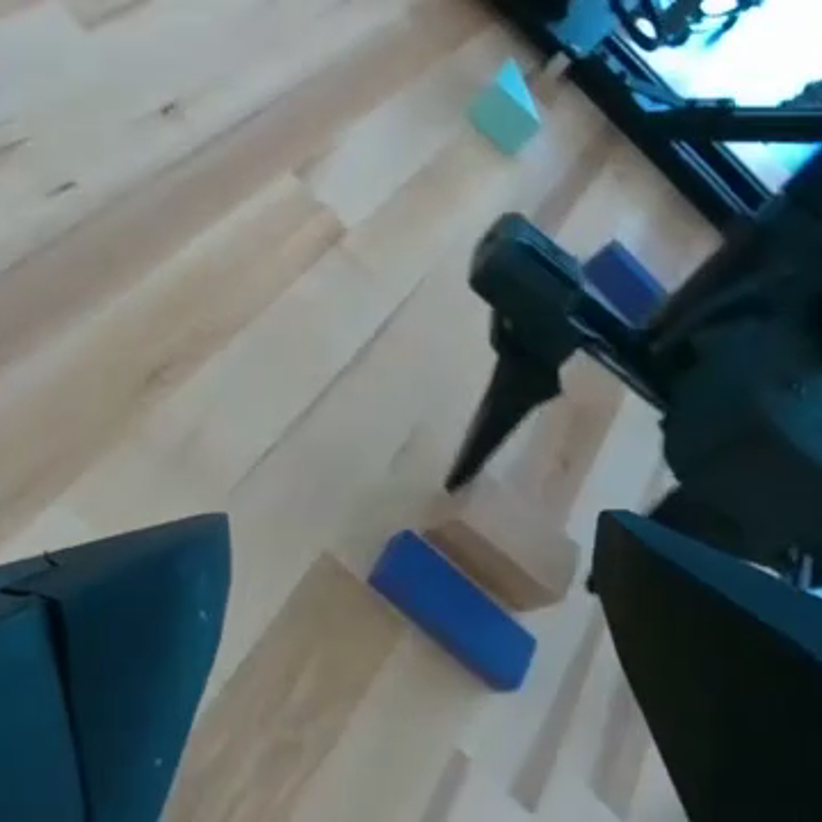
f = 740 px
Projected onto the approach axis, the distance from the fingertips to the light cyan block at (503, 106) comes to 41.1 centimetres.
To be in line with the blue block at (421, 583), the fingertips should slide 2.0 centimetres right.
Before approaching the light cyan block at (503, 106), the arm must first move 8.8 centimetres right and 8.2 centimetres up.
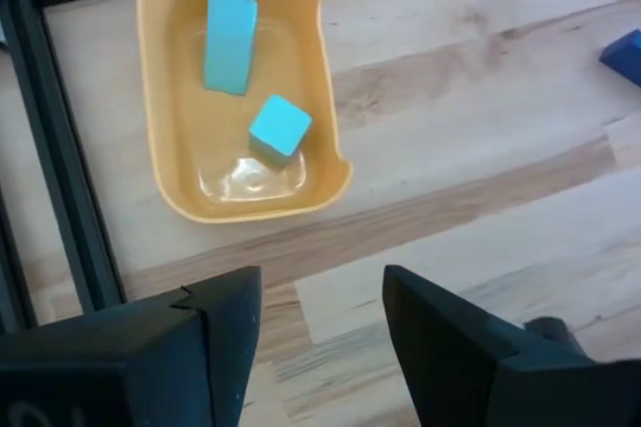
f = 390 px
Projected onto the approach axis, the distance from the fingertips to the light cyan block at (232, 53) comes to 16.7 centimetres.
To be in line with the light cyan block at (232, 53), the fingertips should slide 4.6 centimetres left.
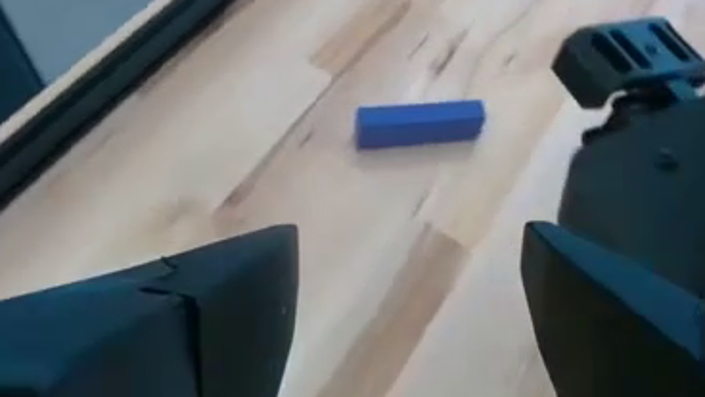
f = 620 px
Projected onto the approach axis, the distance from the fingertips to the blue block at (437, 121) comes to 25.2 centimetres.
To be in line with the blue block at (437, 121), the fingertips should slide 3.9 centimetres right.
